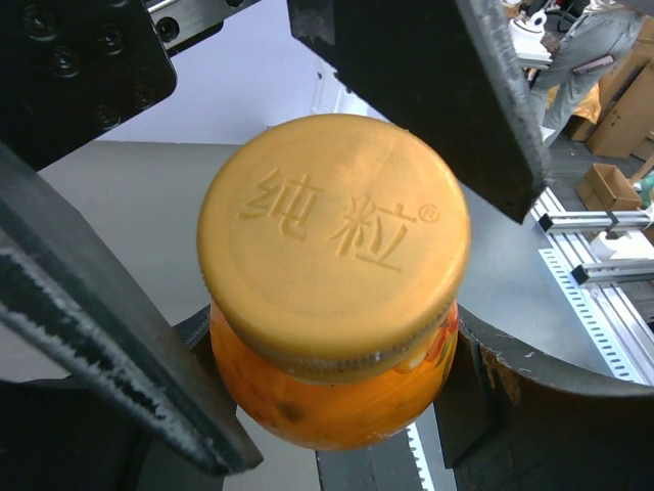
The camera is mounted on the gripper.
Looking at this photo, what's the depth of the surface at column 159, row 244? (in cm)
I'd say 59.7 cm.

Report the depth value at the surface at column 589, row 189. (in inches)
I'd estimate 85.8 in.

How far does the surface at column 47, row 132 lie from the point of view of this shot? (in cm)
Maybe 8.6 cm.

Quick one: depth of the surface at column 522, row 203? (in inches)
It's about 3.0 in away.

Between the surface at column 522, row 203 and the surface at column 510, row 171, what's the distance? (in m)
Around 0.007 m, point to point.

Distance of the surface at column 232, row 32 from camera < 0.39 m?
No.

